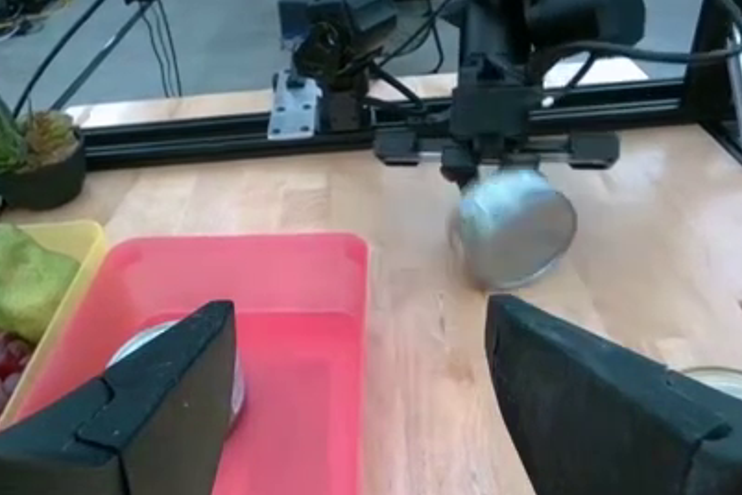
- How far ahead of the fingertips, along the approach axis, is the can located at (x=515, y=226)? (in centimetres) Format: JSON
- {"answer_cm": 28.7}
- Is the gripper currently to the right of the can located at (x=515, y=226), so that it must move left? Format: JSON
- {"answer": false}
